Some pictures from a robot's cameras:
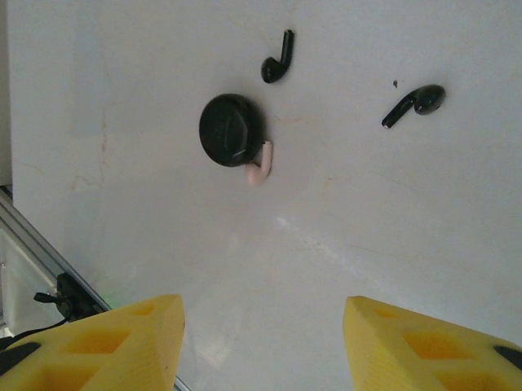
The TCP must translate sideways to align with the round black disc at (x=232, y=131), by 0.02 meters left.
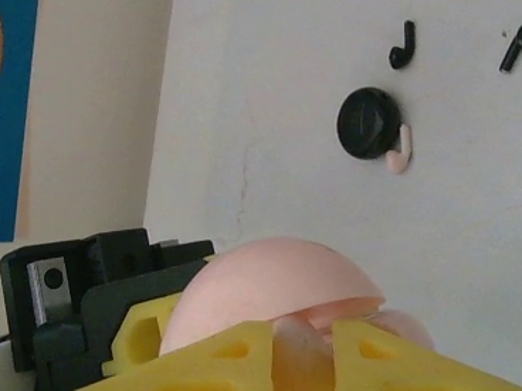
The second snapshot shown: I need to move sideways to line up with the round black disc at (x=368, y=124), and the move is 0.04 meters right.
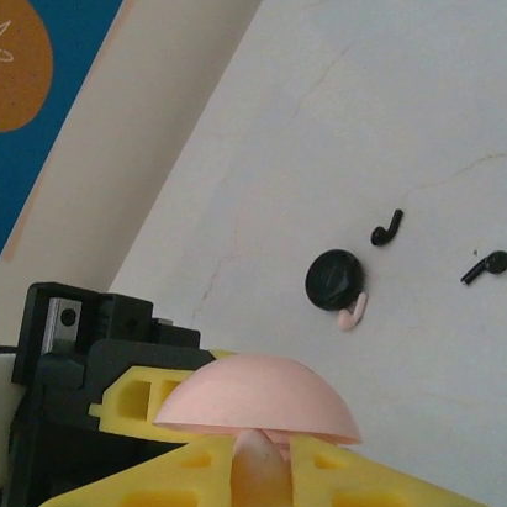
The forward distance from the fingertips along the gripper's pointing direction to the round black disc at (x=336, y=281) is 0.26 meters.
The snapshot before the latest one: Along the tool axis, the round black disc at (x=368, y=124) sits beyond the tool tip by 0.27 meters.
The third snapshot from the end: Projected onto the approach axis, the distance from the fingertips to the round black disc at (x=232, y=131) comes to 0.14 meters.
